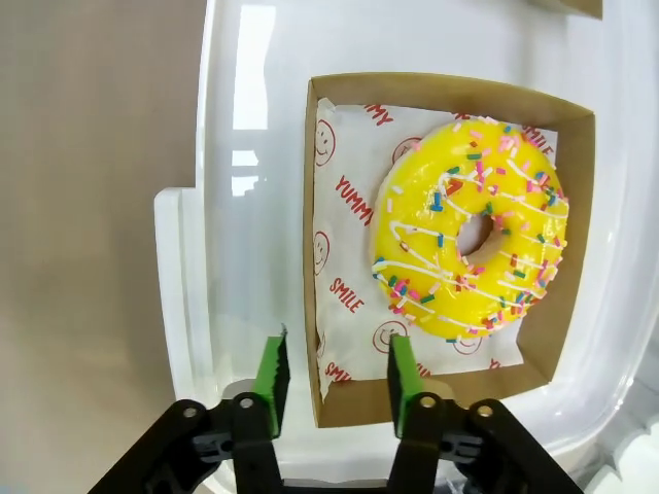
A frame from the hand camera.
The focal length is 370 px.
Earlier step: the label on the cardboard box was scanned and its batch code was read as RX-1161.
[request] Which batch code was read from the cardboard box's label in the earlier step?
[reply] The batch code read from the label was RX-1161.
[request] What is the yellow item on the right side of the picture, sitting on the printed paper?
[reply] A donut with sprinkles
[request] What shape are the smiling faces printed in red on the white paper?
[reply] Round
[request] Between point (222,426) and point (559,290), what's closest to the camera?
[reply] point (222,426)
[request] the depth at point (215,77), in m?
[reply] 0.130
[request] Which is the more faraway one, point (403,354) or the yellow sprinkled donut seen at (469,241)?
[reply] yellow sprinkled donut seen at (469,241)
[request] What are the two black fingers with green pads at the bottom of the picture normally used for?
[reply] Gripping and picking up objects
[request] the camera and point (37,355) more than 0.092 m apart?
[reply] yes
